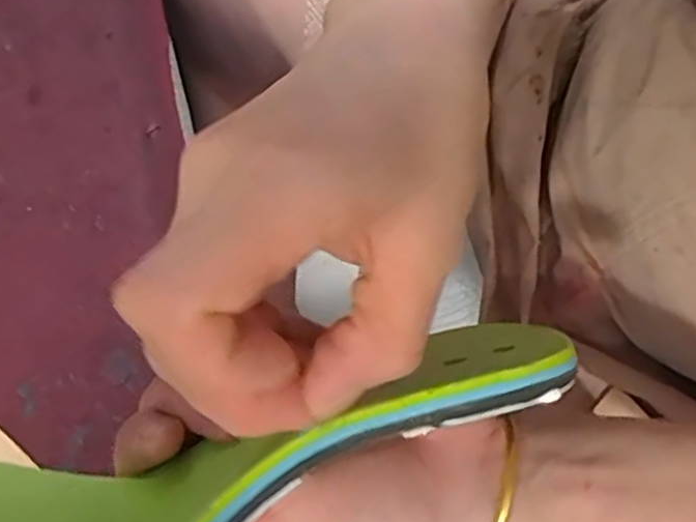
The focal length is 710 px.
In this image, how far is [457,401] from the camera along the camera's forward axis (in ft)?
0.636

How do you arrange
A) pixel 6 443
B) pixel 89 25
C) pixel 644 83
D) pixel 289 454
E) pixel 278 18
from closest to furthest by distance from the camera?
1. pixel 289 454
2. pixel 6 443
3. pixel 644 83
4. pixel 89 25
5. pixel 278 18

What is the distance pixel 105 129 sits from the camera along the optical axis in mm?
342

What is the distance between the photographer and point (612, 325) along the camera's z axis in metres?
0.356

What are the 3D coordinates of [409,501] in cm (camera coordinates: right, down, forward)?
(1.7, 6.8, 20.1)

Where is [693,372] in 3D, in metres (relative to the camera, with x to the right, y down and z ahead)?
(0.153, 0.050, 0.322)

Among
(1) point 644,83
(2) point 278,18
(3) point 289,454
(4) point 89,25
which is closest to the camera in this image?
(3) point 289,454

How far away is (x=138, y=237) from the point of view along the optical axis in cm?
31.9

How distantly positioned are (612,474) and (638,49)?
0.685ft

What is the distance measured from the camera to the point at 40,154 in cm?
33.7

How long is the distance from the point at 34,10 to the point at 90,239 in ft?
0.458

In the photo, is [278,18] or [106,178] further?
[278,18]

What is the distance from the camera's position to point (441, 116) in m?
0.175

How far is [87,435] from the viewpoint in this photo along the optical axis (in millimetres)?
284

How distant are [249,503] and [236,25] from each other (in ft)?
1.396

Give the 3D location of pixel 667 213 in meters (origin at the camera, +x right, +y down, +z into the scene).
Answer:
(0.136, -0.020, 0.309)

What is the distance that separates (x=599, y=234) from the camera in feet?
1.155

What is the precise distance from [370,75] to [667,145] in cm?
19.3

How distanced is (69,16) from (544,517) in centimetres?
32.9

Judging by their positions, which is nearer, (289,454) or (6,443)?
(289,454)

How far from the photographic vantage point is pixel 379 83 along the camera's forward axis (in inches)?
6.65

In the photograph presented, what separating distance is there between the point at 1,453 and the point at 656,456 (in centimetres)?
24.0

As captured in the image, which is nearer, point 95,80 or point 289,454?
point 289,454
